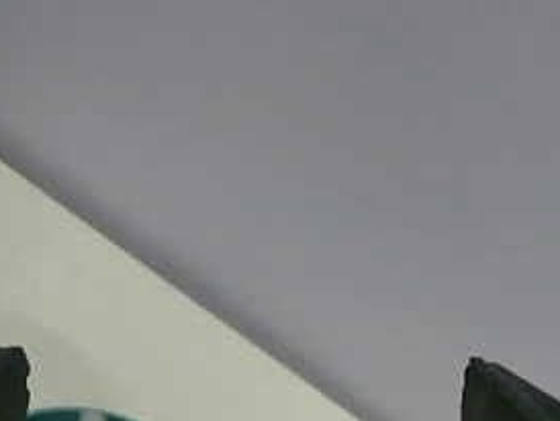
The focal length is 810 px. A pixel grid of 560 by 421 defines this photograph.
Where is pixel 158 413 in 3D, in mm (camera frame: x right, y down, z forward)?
(-74, 124, 480)

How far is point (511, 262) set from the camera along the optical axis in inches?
16.92

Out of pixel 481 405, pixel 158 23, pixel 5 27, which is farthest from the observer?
pixel 5 27

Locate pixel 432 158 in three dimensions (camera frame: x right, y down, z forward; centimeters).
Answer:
(7.6, -2.6, 40.9)

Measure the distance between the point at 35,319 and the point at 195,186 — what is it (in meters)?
0.12

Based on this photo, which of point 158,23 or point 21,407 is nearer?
point 21,407

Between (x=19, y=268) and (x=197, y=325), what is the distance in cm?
11.9

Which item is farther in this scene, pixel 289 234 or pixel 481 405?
pixel 289 234

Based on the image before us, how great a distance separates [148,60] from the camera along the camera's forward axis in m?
0.44

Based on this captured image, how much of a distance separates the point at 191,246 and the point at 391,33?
217 mm

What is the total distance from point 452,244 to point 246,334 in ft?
0.58

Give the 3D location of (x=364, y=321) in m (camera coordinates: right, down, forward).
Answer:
(0.054, 0.071, 0.508)

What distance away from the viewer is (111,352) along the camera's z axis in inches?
19.18

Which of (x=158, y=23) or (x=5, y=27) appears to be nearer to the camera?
(x=158, y=23)

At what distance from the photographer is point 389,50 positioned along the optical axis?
1.250ft

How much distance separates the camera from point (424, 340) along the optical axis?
497mm

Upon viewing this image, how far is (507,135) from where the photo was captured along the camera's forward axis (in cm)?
38.3

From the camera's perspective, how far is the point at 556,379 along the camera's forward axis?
470 millimetres

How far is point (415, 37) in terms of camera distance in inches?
14.60

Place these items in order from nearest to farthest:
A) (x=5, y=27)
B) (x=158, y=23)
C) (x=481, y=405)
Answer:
(x=481, y=405) < (x=158, y=23) < (x=5, y=27)

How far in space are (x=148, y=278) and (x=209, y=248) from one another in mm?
45

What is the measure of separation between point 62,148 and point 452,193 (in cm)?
25.2

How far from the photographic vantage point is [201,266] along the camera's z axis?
0.54 meters
